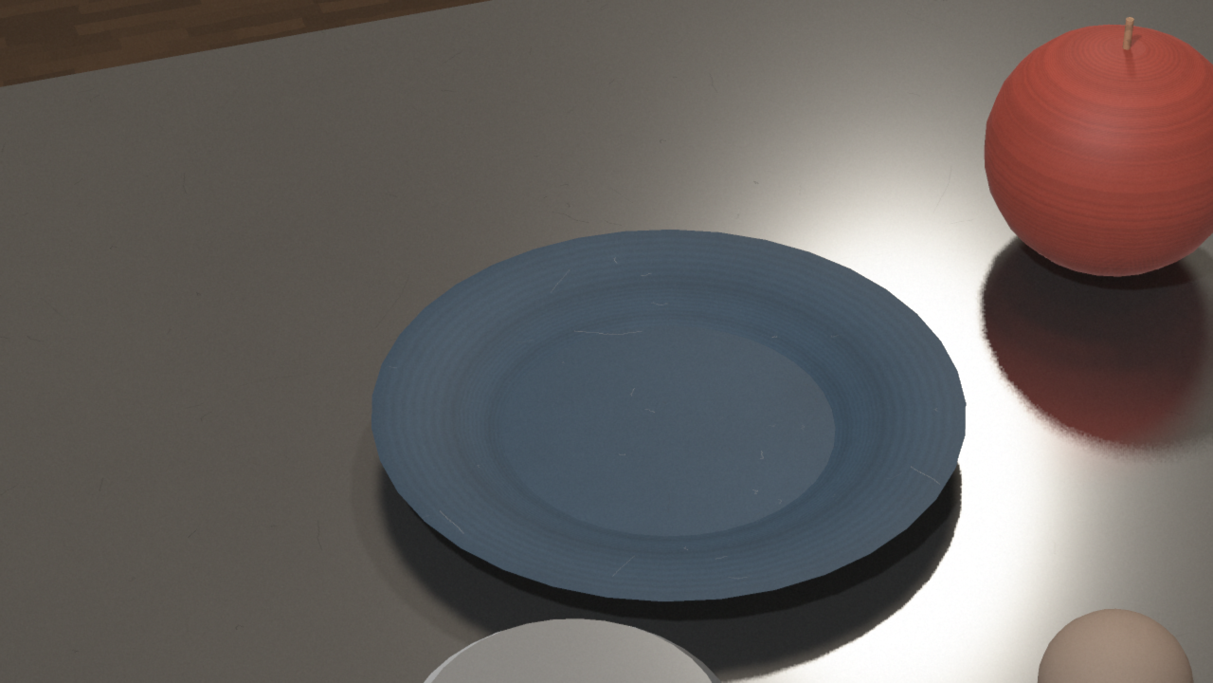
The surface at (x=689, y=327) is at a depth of 84.1 cm.
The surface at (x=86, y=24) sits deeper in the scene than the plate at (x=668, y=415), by 183.7 cm.
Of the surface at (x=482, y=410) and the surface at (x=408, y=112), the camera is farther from the surface at (x=408, y=112).
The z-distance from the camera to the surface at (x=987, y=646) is 73.1 cm.
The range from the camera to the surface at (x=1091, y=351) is 83.6 cm.
